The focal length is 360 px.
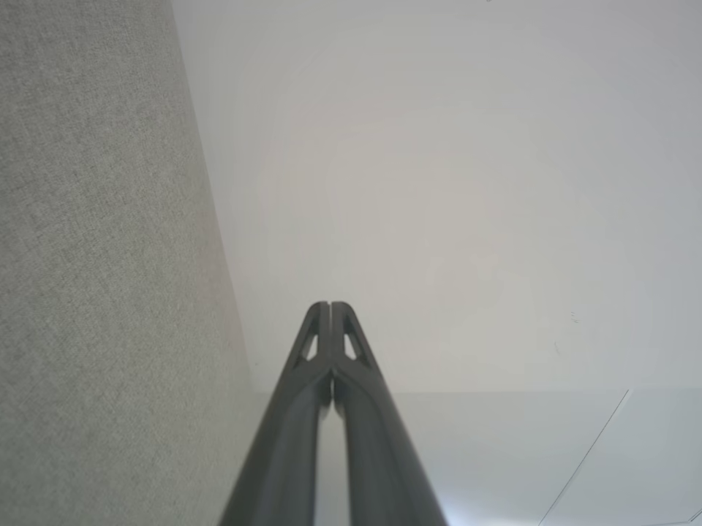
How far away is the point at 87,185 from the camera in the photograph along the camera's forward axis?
181 mm

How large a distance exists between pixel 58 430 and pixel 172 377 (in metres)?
0.110

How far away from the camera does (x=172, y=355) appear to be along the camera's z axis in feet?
0.892

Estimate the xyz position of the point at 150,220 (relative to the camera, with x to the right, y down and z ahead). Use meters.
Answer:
(-0.139, -0.029, 0.241)

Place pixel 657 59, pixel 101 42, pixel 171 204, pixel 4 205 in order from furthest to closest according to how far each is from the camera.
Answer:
pixel 657 59 > pixel 171 204 > pixel 101 42 > pixel 4 205

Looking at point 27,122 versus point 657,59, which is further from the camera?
point 657,59

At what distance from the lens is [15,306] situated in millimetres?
140

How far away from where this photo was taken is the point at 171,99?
28.3 centimetres

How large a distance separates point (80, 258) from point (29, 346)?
0.049 meters

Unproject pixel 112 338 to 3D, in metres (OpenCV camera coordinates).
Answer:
(-0.138, 0.044, 0.200)

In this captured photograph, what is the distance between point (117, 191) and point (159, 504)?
22.5 centimetres

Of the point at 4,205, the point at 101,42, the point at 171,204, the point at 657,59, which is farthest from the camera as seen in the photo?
the point at 657,59

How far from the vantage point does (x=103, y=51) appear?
194mm

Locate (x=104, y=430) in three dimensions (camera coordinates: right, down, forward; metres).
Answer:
(-0.139, 0.095, 0.195)

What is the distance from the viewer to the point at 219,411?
0.380 metres

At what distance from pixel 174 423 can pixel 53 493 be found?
0.116 m

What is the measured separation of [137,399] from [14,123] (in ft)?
0.563

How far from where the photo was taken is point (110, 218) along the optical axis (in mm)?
199

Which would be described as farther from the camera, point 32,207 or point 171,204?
point 171,204

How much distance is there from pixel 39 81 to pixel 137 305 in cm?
13.4

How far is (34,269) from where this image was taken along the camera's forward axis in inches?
5.87

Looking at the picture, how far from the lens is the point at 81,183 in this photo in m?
0.177

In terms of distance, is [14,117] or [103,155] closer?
[14,117]
